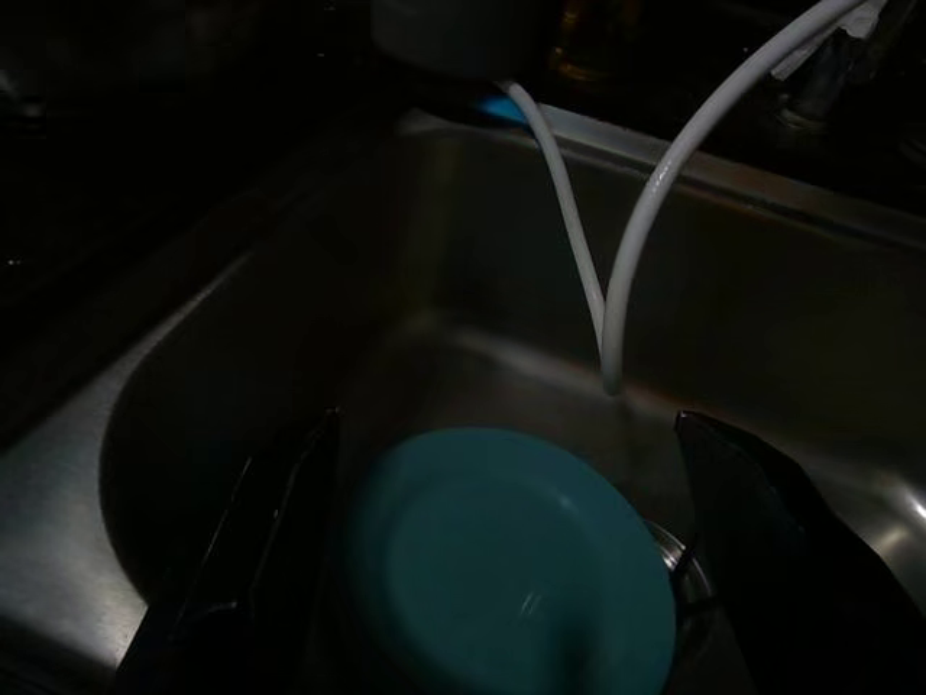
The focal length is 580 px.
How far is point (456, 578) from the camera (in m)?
0.378
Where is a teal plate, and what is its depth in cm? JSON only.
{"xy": [502, 572], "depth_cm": 38.5}
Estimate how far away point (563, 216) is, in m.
0.402
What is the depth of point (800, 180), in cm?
37.7
